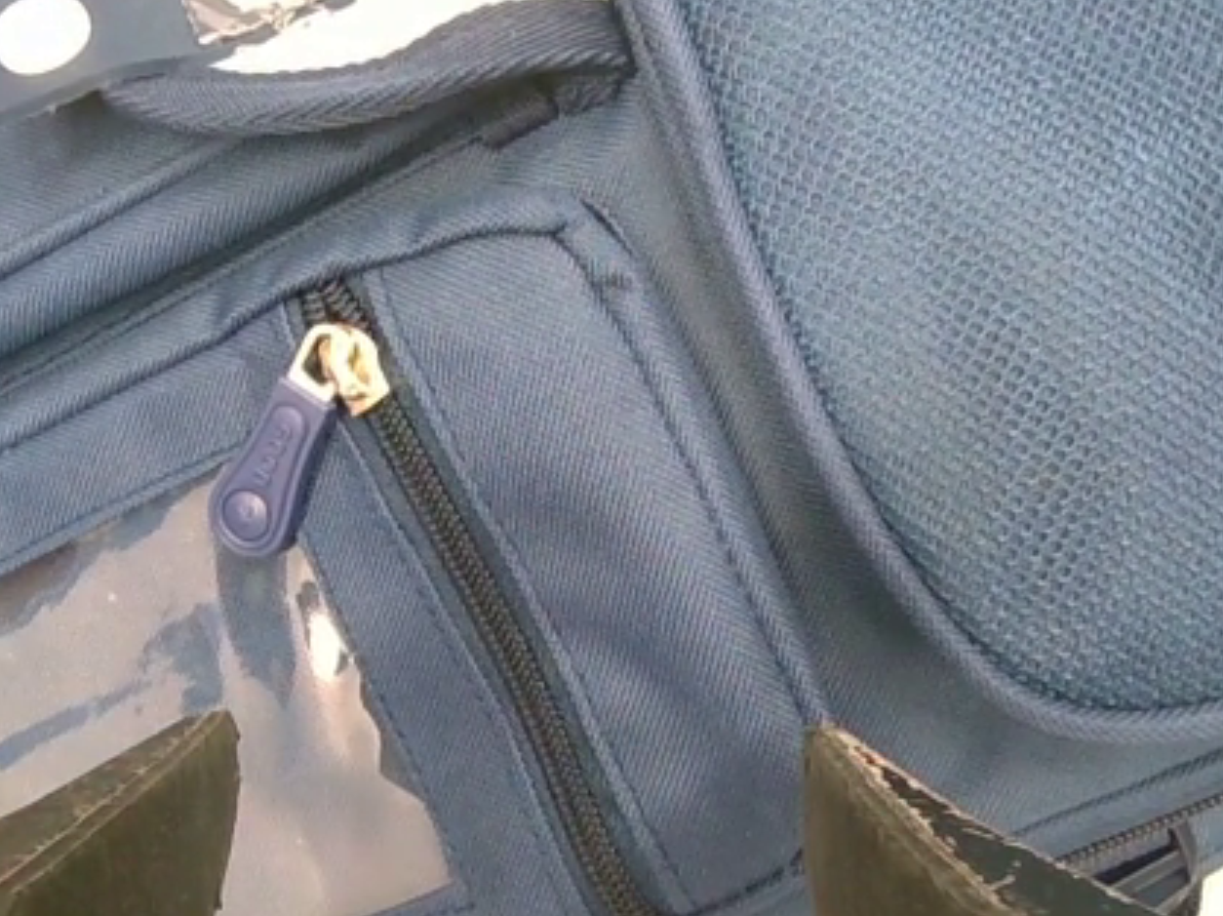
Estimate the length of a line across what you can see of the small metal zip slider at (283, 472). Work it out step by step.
Actual span ~ 4.1 cm
Edges: (237, 551), (365, 334)
Span in pixels = sqrt((365 - 237)**2 + (551 - 334)**2) = 252 px
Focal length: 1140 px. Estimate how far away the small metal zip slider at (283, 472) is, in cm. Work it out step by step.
Distance = focal length * actual span / span in pixels = 1140 * 4.1 / 252 = 18.5 cm
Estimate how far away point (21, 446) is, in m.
0.192
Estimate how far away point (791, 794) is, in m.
0.168
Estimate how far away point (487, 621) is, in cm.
17.7
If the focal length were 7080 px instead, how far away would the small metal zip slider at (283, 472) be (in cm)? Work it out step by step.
Distance = focal length * actual span / span in pixels = 7080 * 4.1 / 252 = 115.2 cm
